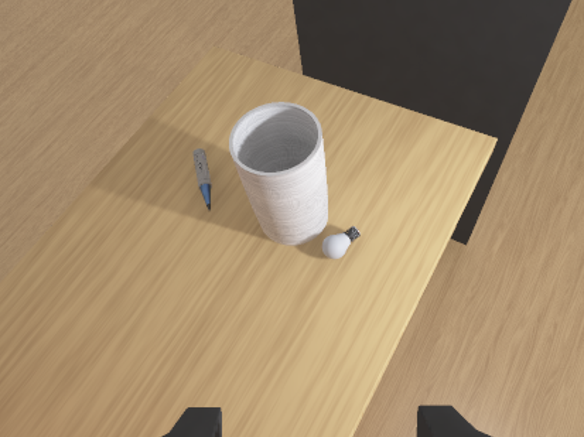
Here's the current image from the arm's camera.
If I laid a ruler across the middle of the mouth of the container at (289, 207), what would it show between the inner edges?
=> Approximately 3.6 inches.
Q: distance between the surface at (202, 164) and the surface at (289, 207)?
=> Approximately 8.2 inches.
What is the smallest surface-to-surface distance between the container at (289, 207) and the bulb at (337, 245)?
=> Approximately 0.7 inches.
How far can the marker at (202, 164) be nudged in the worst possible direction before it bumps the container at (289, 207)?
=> Approximately 2.7 inches.
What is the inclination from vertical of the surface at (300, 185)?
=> Approximately 0 deg.
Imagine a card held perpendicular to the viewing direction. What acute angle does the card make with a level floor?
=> Approximately 31 deg.
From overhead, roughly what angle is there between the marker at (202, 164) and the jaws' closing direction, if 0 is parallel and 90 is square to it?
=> Approximately 77 deg.
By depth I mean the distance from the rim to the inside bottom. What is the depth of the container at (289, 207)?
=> Approximately 6.2 inches.
